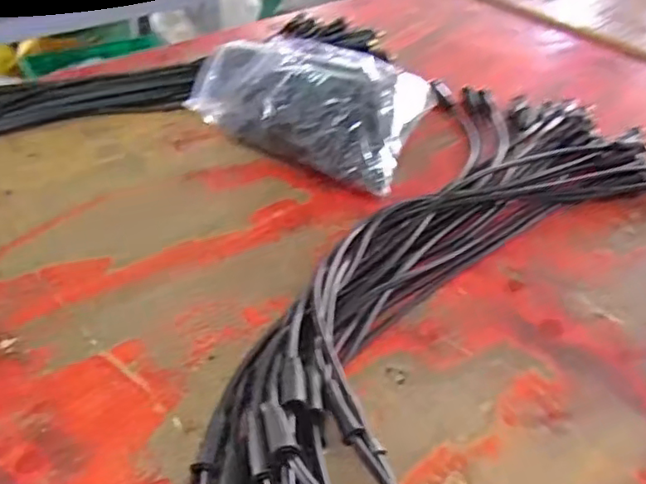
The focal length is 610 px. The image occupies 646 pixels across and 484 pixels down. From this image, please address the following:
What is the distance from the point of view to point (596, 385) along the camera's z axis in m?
0.66

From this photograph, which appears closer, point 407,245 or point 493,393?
point 493,393

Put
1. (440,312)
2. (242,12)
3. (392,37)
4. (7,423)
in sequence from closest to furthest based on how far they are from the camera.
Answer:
(7,423) < (440,312) < (392,37) < (242,12)

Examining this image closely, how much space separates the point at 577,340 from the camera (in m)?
0.71

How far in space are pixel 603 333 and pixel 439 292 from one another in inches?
7.67

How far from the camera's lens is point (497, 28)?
1591mm

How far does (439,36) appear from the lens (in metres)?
1.59

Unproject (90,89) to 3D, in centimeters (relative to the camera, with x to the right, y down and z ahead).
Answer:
(-40.2, -26.5, 104.7)

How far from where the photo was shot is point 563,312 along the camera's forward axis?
75.6 centimetres

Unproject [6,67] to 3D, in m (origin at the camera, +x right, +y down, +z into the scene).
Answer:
(-1.241, -0.684, 2.371)

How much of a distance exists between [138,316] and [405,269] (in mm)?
328

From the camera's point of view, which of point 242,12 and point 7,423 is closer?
point 7,423

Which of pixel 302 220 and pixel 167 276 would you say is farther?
pixel 302 220

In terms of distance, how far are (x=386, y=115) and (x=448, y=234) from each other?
217 mm

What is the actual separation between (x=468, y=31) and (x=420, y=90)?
27.25 inches

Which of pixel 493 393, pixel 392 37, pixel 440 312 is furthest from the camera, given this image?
pixel 392 37

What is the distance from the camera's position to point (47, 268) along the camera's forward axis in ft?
2.40

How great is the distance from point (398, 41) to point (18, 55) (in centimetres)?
159.7

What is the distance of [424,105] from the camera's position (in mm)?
997

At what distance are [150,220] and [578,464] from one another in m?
0.59

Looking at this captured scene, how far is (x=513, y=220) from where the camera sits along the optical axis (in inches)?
34.29

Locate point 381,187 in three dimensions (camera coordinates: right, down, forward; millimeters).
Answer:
(84, -79, 879)

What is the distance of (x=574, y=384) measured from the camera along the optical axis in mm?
660
